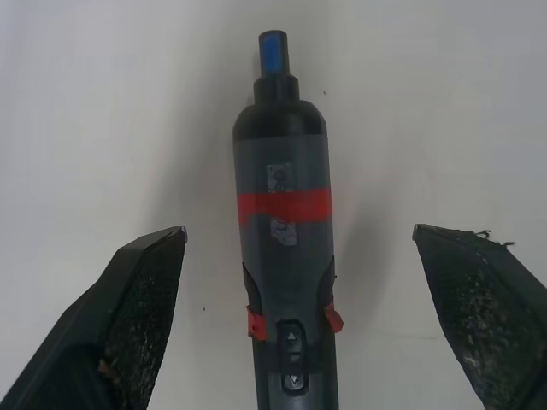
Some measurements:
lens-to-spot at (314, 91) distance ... 0.132m
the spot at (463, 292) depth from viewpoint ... 0.076m
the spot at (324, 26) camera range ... 0.129m
